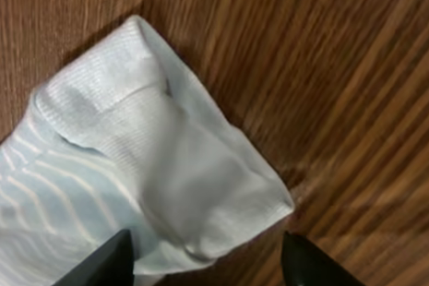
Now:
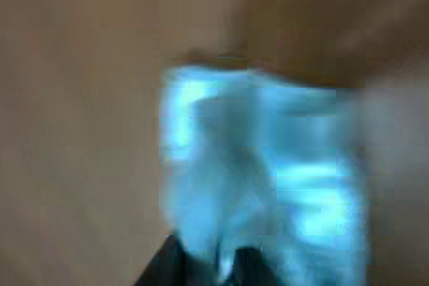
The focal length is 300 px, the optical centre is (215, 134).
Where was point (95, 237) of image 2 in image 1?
out of view
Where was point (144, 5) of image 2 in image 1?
out of view
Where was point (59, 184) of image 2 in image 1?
out of view
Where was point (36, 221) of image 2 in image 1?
out of view
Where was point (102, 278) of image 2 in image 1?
out of view
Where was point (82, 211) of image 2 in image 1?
out of view
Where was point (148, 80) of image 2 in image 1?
out of view
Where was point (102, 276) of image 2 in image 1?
out of view
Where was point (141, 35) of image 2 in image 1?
out of view
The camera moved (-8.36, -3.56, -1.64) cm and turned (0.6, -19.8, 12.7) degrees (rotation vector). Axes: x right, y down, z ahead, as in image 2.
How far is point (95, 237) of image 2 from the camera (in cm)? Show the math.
In image 1: out of view, so can't triangulate
Estimated depth ≈ 26.4 cm
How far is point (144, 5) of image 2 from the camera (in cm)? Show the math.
In image 1: out of view, so can't triangulate
Estimated depth ≈ 11.2 cm
